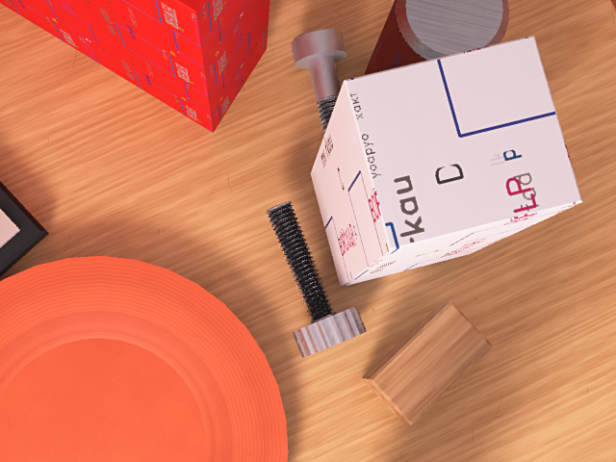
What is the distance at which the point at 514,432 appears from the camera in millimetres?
577

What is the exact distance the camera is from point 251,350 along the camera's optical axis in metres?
0.56

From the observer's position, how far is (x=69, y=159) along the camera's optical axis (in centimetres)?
58.1

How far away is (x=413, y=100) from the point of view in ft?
1.28

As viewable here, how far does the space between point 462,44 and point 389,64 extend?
0.184 feet

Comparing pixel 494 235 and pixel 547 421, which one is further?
pixel 547 421

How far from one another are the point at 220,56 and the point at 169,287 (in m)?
0.15

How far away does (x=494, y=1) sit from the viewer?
1.533ft

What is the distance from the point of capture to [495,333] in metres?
0.58

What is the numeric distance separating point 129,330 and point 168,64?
159 millimetres

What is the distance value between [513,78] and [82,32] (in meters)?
0.25

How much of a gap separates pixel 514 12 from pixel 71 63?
0.26 meters

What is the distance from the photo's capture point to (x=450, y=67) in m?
0.39

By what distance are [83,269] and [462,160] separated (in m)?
0.26

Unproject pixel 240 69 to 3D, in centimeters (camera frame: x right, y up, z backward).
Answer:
(-3.7, 8.7, -54.9)

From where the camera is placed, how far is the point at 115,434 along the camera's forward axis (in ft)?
1.84

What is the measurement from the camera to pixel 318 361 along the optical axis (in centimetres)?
57.5

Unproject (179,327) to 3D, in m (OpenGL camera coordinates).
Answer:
(-0.071, -0.054, -0.562)

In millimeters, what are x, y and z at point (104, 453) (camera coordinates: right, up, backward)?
(-112, -122, -558)
